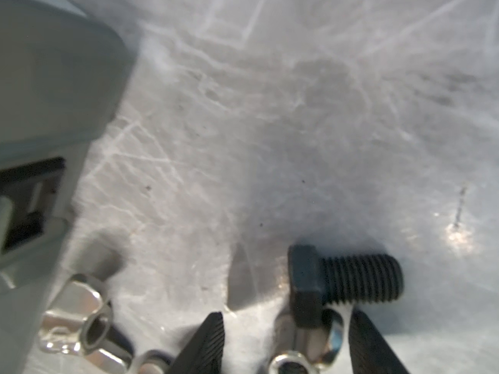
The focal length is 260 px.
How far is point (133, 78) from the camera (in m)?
0.083
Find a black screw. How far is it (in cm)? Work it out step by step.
Pixel: (349, 278)
Opposite edges: (290, 287), (403, 281)
Span in pixels = √((403 - 290)² + (287 - 281)²) = 113 px
Real span ≈ 3.6 cm
Depth = focal length · real span / span in pixels = 260 · 3.6 / 113 = 8.3 cm
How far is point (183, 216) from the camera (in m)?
0.095
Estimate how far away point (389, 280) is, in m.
0.082
